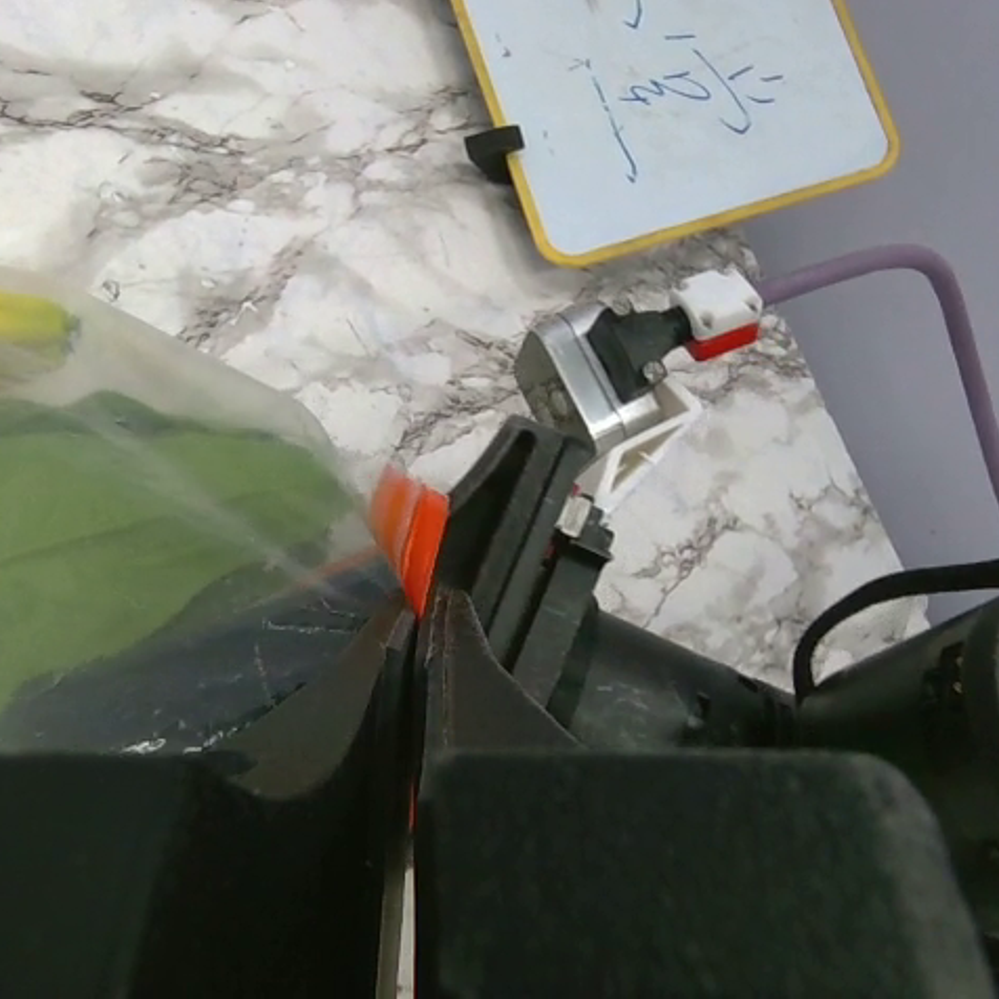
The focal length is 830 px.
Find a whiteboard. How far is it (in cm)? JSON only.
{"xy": [676, 112], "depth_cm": 45.5}
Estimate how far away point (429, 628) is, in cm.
12.2
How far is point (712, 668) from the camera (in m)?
0.204
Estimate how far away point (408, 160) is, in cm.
44.3
